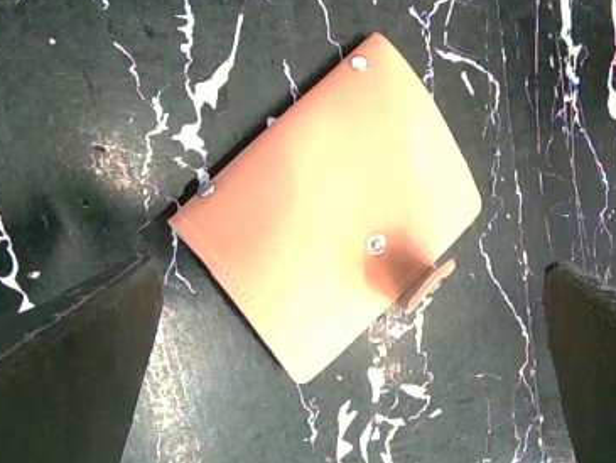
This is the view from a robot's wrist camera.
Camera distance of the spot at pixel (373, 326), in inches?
About 10.4 in from the camera.

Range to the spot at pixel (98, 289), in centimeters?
I'd estimate 12.1 cm.

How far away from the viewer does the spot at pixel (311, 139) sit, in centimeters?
It's roughly 22.6 cm from the lens.

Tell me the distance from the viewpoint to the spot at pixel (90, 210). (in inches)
8.3 in or so.

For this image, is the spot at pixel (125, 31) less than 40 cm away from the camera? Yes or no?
Yes.

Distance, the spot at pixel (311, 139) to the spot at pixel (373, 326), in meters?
The distance is about 0.083 m.

